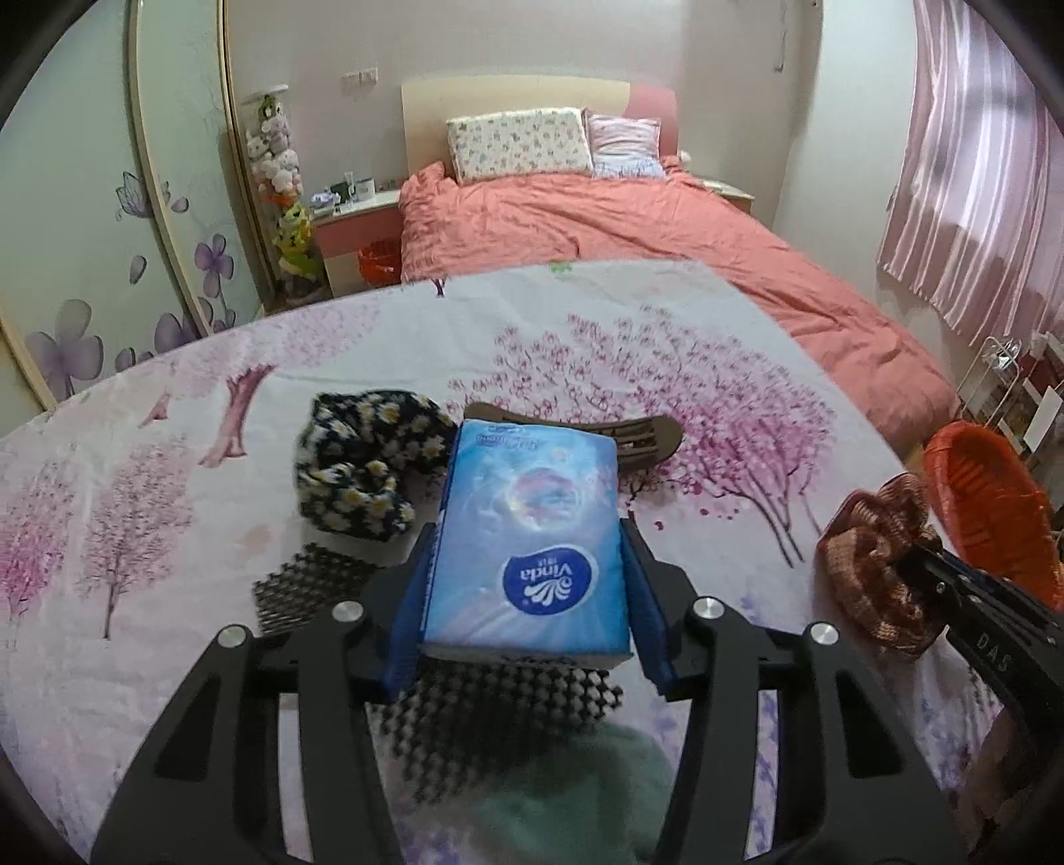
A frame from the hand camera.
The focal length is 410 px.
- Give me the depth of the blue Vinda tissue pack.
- Its depth is about 0.099 m.
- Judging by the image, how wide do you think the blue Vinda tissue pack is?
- About 0.049 m, judging by the image.
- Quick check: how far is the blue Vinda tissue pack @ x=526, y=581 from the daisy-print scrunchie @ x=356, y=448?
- Around 0.087 m.
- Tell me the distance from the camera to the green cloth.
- Estimated at 0.095 m.
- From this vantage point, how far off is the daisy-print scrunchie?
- Roughly 0.147 m.
